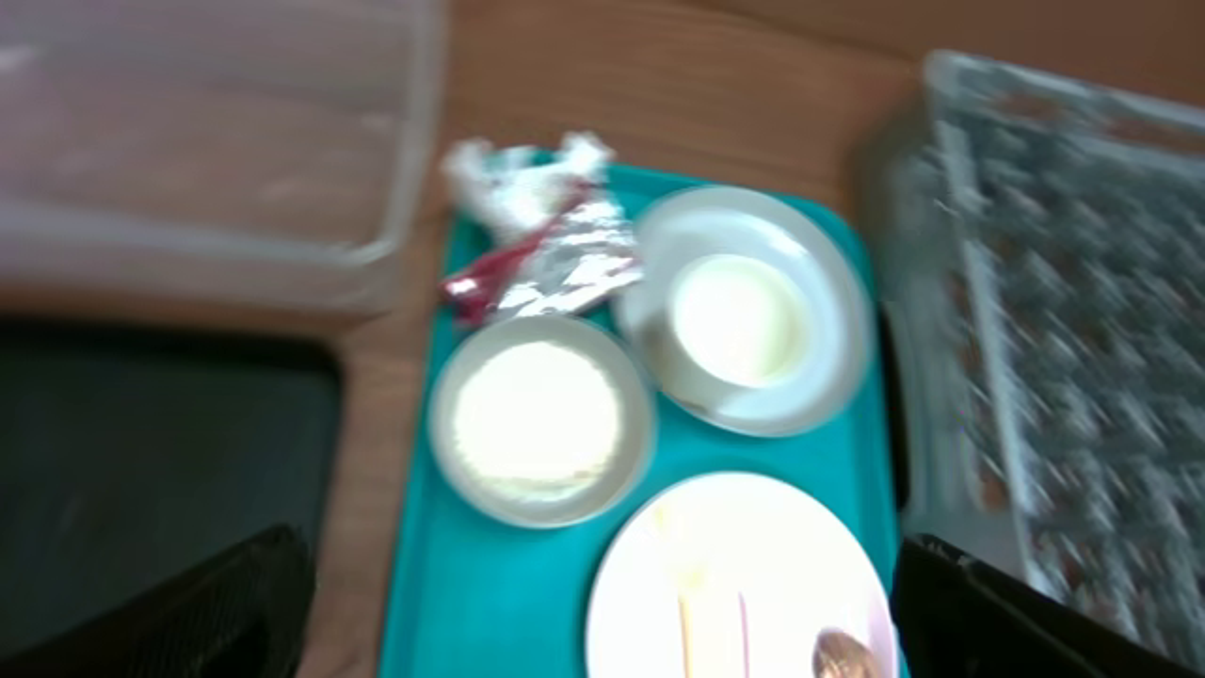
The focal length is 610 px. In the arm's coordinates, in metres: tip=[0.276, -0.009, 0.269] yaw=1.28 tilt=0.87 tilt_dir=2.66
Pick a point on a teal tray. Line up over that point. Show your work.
Teal tray: pixel (492, 577)
Where the gripper would land: (488, 583)
Gap right in the picture ~ 0.001 m
Gap up in the picture ~ 0.003 m
Picture right, in the arm's axes = (cos(yaw), sin(yaw)) = (cos(1.28), sin(1.28)) = (0.287, 0.958)
Picture up, in the arm's axes = (-sin(yaw), cos(yaw)) = (-0.958, 0.287)
Move = gap right * picture right + gap up * picture up = 0.001 * (0.287, 0.958) + 0.003 * (-0.958, 0.287) = (-0.003, 0.002) m
Target = tip + move = (0.276, -0.009) + (-0.003, 0.002) = (0.273, -0.007) m
Distance to move = sqrt((-0.003)**2 + 0.002**2) = 0.004 m
Lined up to begin with (within 0.02 m)? 0.004 < 0.02, so yes
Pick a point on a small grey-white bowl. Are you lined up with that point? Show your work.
Small grey-white bowl: pixel (533, 511)
Where the gripper would land: (488, 583)
Gap right in the picture ~ 0.021 m
Gap up in the picture ~ 0.039 m
Picture right, in the arm's axes = (cos(yaw), sin(yaw)) = (cos(1.28), sin(1.28)) = (0.287, 0.958)
Picture up, in the arm's axes = (-sin(yaw), cos(yaw)) = (-0.958, 0.287)
Move = gap right * picture right + gap up * picture up = 0.021 * (0.287, 0.958) + 0.039 * (-0.958, 0.287) = (-0.031, 0.031) m
Target = tip + move = (0.276, -0.009) + (-0.031, 0.031) = (0.245, 0.022) m
Distance to move = sqrt((-0.031)**2 + 0.031**2) = 0.044 m
Lined up (within 0.02 m)? 0.044 >= 0.02, so no
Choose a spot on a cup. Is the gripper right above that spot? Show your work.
Cup: pixel (739, 328)
Where the gripper would land: (488, 583)
Gap right in the picture ~ 0.119 m
Gap up in the picture ~ 0.132 m
Picture right, in the arm's axes = (cos(yaw), sin(yaw)) = (cos(1.28), sin(1.28)) = (0.287, 0.958)
Picture up, in the arm's axes = (-sin(yaw), cos(yaw)) = (-0.958, 0.287)
Move = gap right * picture right + gap up * picture up = 0.119 * (0.287, 0.958) + 0.132 * (-0.958, 0.287) = (-0.092, 0.152) m
Target = tip + move = (0.276, -0.009) + (-0.092, 0.152) = (0.184, 0.143) m
Distance to move = sqrt((-0.092)**2 + 0.152**2) = 0.178 m
Lined up (within 0.02 m)? 0.178 >= 0.02, so no
